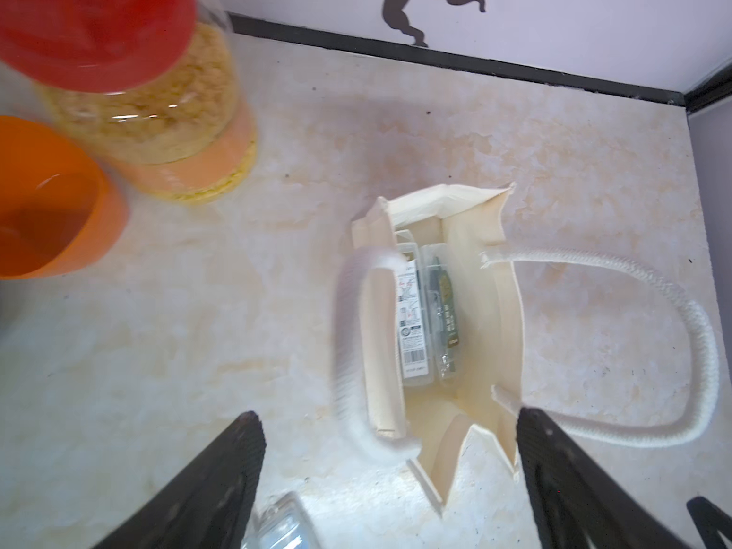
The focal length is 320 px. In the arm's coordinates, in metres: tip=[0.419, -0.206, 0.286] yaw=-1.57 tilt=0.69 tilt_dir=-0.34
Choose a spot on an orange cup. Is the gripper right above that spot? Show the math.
Orange cup: at (12, 203)
Where the gripper would land: (320, 349)
Offset right in the picture ≈ -0.281 m
Offset up in the picture ≈ 0.128 m
Picture right, in the arm's axes = (cos(yaw), sin(yaw)) = (cos(-1.57), sin(-1.57)) = (0.001, -1.000)
Picture up, in the arm's axes = (-sin(yaw), cos(yaw)) = (1.000, 0.001)
Move = offset right × picture right + offset up × picture up = -0.281 × (0.001, -1.000) + 0.128 × (1.000, 0.001) = (0.128, 0.281) m
Goal = tip + move = (0.419, -0.206) + (0.128, 0.281) = (0.547, 0.075) m
Length of the move = √(0.128² + 0.281²) = 0.309 m
Lined up (within 0.02 m)? 0.309 ≥ 0.02, so no
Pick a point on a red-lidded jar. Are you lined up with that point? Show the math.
Red-lidded jar: at (78, 31)
Where the gripper would land: (320, 349)
Offset right in the picture ≈ -0.133 m
Offset up in the picture ≈ 0.157 m
Picture right, in the arm's axes = (cos(yaw), sin(yaw)) = (cos(-1.57), sin(-1.57)) = (0.001, -1.000)
Picture up, in the arm's axes = (-sin(yaw), cos(yaw)) = (1.000, 0.001)
Move = offset right × picture right + offset up × picture up = -0.133 × (0.001, -1.000) + 0.157 × (1.000, 0.001) = (0.157, 0.133) m
Goal = tip + move = (0.419, -0.206) + (0.157, 0.133) = (0.576, -0.073) m
Length of the move = √(0.157² + 0.133²) = 0.206 m
Lined up (within 0.02 m)? 0.206 ≥ 0.02, so no
